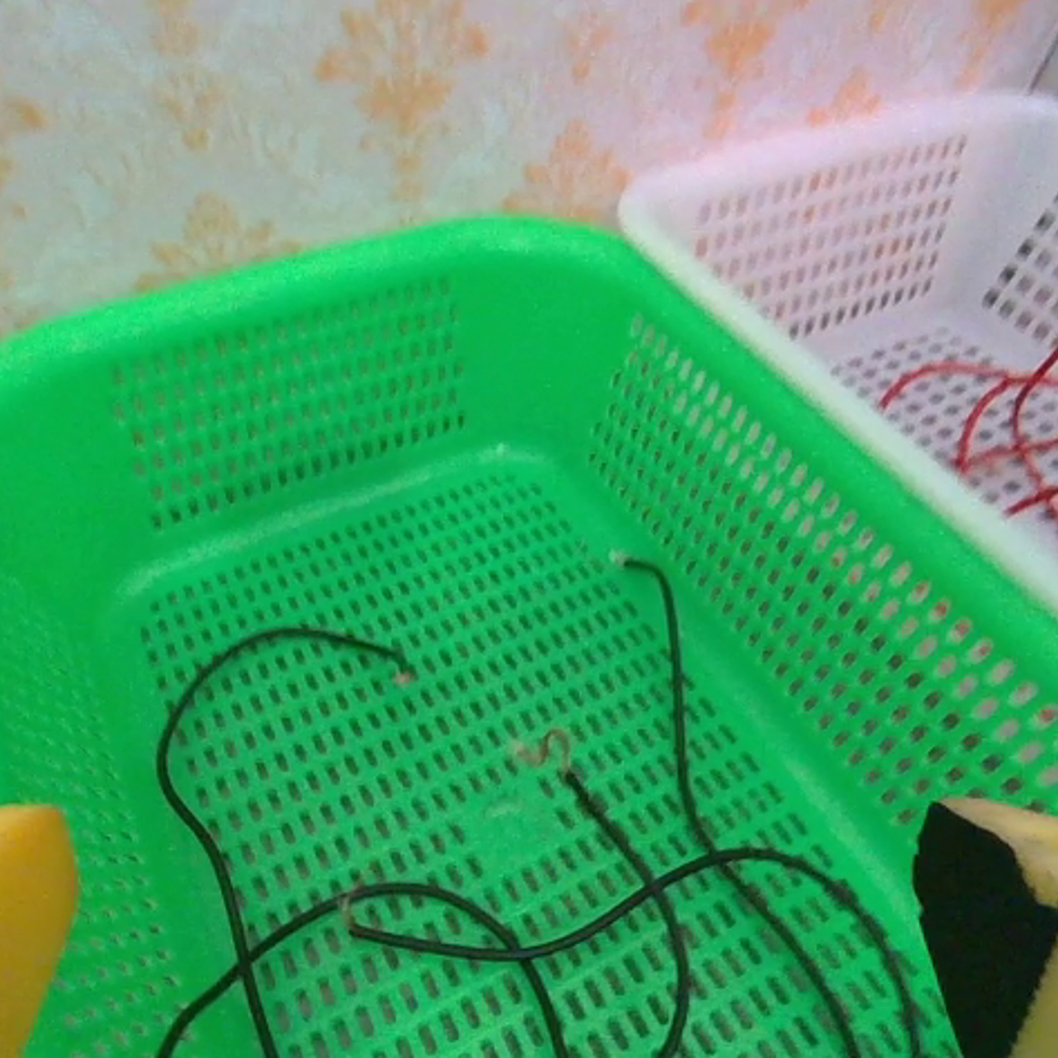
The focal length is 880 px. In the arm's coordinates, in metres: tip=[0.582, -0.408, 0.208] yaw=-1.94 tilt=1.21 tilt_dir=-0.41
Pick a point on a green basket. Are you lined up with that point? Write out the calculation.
Green basket: pixel (325, 343)
Where the gripper would land if lowered straight down: below the image
Gap right in the image ≈ -0.050 m
Gap up in the image ≈ 0.231 m
Image right, in the arm's axes = (cos(yaw), sin(yaw)) = (cos(-1.94), sin(-1.94)) = (-0.361, -0.933)
Image up, in the arm's axes = (-sin(yaw), cos(yaw)) = (0.933, -0.361)
Move = gap right · image right + gap up · image up = -0.050 · (-0.361, -0.933) + 0.231 · (0.933, -0.361) = (0.234, -0.037) m
Goal = tip + move = (0.582, -0.408) + (0.234, -0.037) = (0.816, -0.445) m
Length of the move = √(0.234² + (-0.037)²) = 0.237 m
Lined up (within 0.02 m)? 0.237 ≥ 0.02, so no
